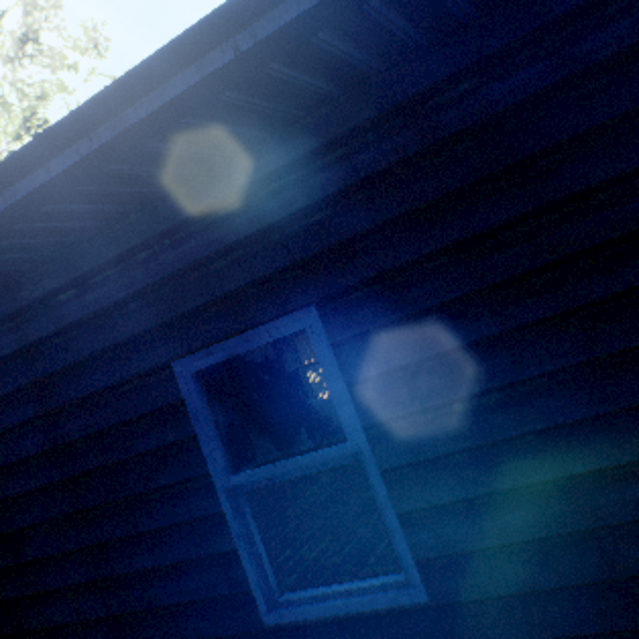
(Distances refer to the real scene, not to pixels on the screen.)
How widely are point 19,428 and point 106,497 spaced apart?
34.2 inches

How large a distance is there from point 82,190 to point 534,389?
7.76 feet

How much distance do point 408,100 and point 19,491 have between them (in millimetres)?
3784

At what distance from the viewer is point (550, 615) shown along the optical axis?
3199mm

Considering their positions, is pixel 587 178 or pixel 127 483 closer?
pixel 587 178

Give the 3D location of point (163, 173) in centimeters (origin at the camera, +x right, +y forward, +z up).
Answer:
(-83, 338, 78)

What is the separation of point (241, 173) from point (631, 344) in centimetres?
210

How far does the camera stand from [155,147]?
9.72ft

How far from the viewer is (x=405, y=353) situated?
130 inches

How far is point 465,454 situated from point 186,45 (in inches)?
88.9

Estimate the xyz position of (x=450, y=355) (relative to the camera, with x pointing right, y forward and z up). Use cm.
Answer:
(63, 320, -16)

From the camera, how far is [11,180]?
2.55 metres

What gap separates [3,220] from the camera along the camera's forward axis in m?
2.77

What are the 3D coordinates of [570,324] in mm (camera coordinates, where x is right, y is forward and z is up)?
(1109, 2947, -10)

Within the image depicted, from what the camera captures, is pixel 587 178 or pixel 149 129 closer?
pixel 149 129

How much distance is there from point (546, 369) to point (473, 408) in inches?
15.5

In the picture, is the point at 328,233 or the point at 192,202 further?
the point at 192,202

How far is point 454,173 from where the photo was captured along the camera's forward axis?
305 centimetres

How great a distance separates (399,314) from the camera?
129 inches

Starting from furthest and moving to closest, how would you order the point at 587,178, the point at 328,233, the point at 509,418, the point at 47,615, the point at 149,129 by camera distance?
the point at 47,615
the point at 328,233
the point at 509,418
the point at 587,178
the point at 149,129

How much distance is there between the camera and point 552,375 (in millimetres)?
3015

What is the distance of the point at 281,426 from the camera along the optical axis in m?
15.5

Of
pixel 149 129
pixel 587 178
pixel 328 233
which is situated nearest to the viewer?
pixel 149 129
